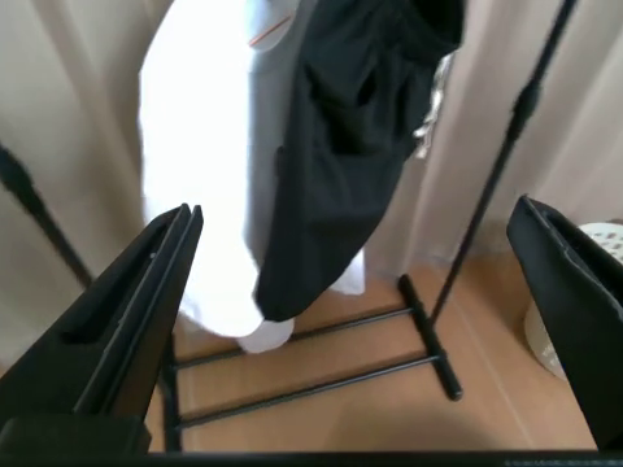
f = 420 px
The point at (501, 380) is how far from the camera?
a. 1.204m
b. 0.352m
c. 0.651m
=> a
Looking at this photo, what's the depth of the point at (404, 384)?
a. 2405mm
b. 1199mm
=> b
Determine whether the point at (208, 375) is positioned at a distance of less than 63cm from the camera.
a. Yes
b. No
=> b
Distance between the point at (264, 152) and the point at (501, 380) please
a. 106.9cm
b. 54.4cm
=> a
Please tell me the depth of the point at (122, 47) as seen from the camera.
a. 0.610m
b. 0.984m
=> a
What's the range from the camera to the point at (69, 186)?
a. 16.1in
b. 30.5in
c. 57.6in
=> b
